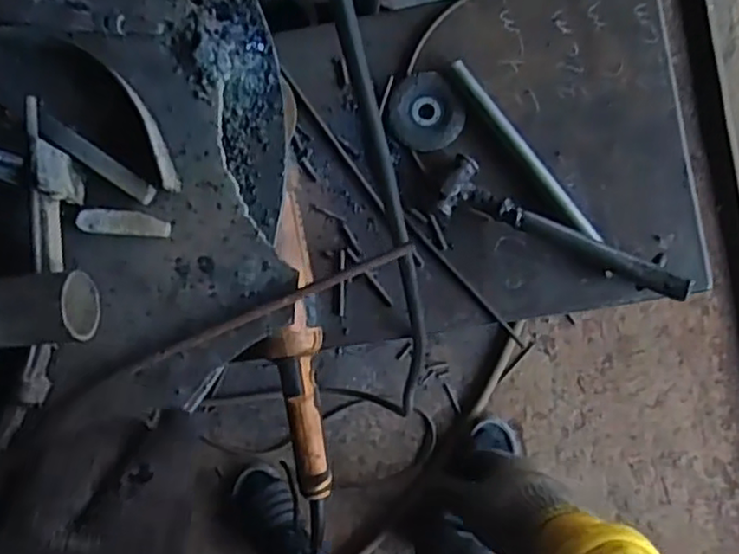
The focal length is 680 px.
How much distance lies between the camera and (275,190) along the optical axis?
36.5cm

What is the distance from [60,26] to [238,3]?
94mm

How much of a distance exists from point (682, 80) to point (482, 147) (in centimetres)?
68.2

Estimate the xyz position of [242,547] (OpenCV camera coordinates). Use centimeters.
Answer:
(-22.0, 46.9, 117.1)

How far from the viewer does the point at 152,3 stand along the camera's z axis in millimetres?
356

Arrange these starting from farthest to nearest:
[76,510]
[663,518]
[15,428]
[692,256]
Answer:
[663,518] → [692,256] → [15,428] → [76,510]

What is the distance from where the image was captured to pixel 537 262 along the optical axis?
2.078ft

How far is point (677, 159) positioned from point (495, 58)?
195 mm

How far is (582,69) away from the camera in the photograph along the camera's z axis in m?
0.636

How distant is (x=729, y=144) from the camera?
43.12 inches

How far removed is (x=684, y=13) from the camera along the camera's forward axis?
112.4 cm

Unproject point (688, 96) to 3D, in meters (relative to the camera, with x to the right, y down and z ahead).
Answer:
(0.539, -0.305, 1.137)

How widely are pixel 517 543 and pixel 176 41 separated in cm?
39.6

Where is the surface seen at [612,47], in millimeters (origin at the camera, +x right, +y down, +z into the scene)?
(229, -216, 632)

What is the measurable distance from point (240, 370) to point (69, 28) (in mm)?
867

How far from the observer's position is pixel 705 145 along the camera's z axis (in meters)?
1.119

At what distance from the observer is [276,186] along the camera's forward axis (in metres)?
0.365

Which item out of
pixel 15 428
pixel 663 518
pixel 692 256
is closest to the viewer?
pixel 15 428

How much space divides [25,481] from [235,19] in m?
0.254

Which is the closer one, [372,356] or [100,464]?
[100,464]

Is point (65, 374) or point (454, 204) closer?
point (65, 374)

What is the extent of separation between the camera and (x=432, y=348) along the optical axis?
114.5 cm

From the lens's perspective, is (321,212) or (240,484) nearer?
(321,212)
